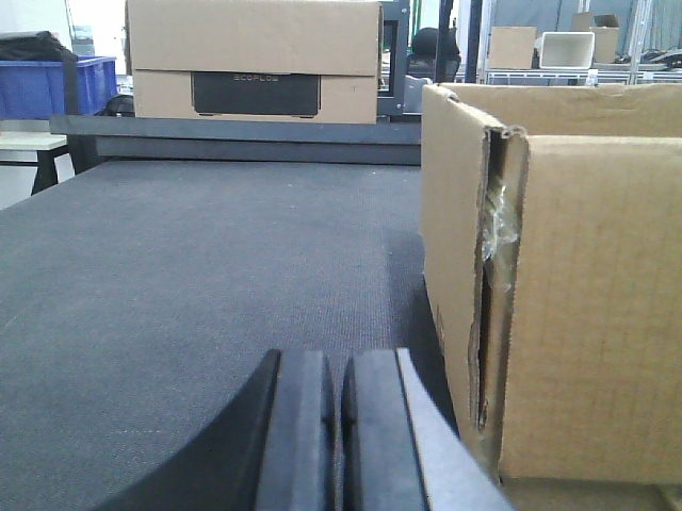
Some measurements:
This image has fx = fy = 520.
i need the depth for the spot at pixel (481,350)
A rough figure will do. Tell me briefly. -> Close to 0.24 m.
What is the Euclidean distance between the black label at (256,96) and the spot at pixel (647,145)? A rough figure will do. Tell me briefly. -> They're about 0.92 m apart.
